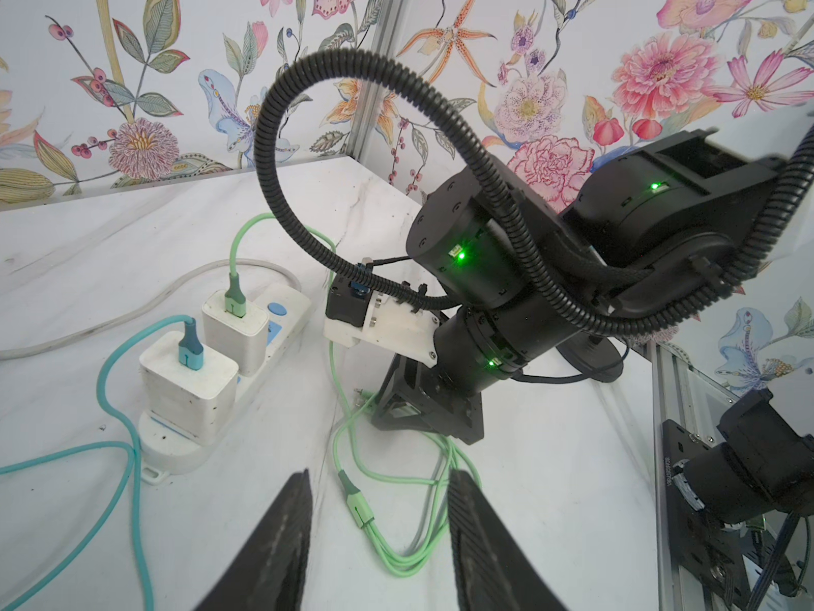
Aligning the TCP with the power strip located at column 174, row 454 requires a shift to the left.
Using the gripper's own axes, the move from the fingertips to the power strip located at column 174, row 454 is 0.141 m to the left, 0.107 m down and 0.101 m forward.
